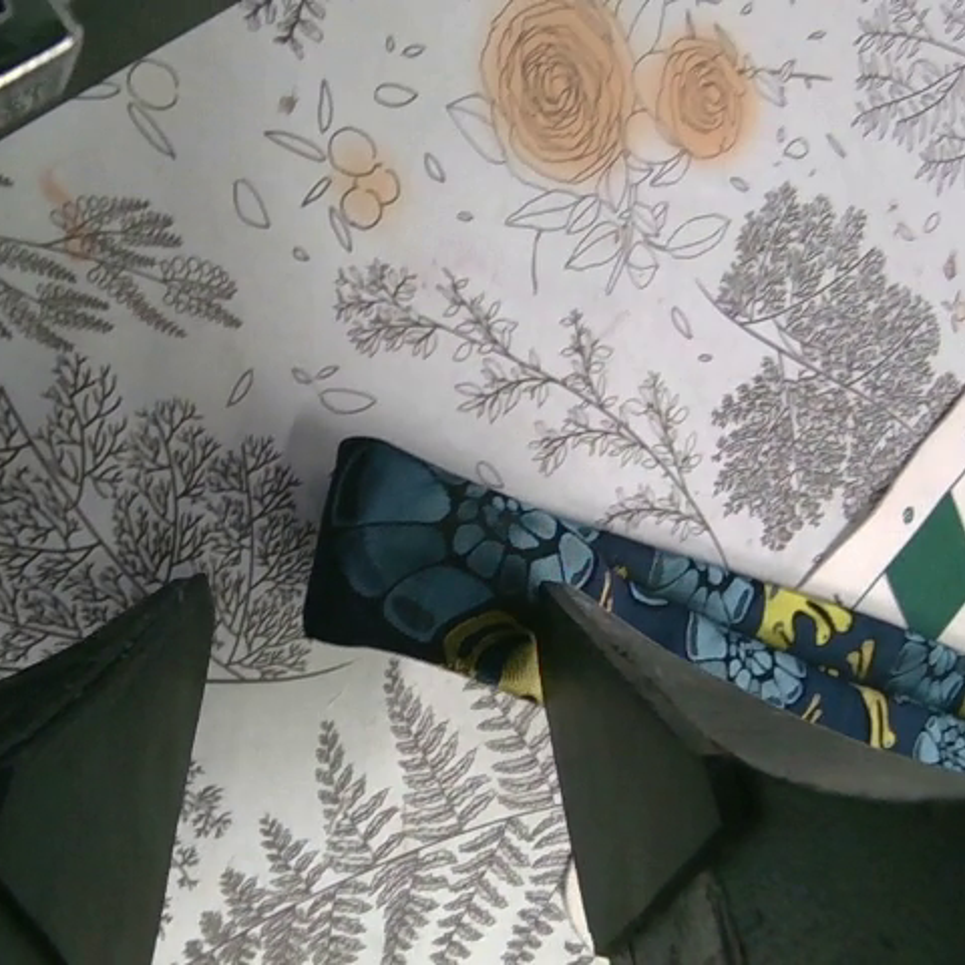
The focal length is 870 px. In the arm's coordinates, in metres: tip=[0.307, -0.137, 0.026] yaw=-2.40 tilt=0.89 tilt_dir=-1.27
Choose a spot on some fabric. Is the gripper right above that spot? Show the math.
Fabric: pixel (441, 553)
Where the gripper would land: (365, 600)
Gap right in the image ≈ 0.014 m
Gap up in the image ≈ 0.008 m
Image right, in the arm's axes = (cos(yaw), sin(yaw)) = (cos(-2.40), sin(-2.40)) = (-0.737, -0.675)
Image up, in the arm's axes = (-sin(yaw), cos(yaw)) = (0.675, -0.737)
Move = gap right × image right + gap up × image up = 0.014 × (-0.737, -0.675) + 0.008 × (0.675, -0.737) = (-0.005, -0.015) m
Target = tip + move = (0.307, -0.137) + (-0.005, -0.015) = (0.302, -0.152) m
Distance to move = √((-0.005)² + (-0.015)²) = 0.016 m
Lined up (within 0.02 m)? 0.016 < 0.02, so yes
